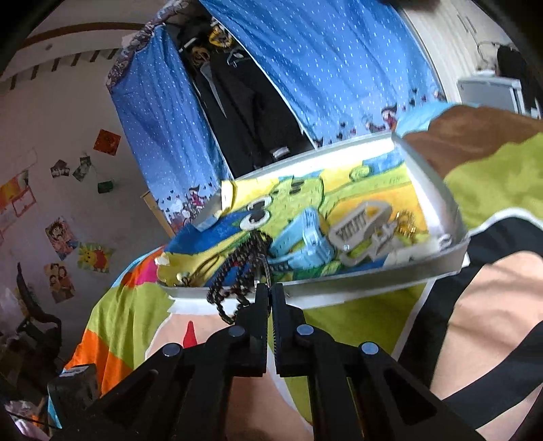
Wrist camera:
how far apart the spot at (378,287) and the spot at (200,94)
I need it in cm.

104.8 cm

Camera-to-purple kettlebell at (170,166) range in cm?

I can't tell, because I don't see any purple kettlebell.

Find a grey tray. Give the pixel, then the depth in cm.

(356,275), 13.0 cm

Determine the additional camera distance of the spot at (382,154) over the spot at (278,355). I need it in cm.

20.0 cm

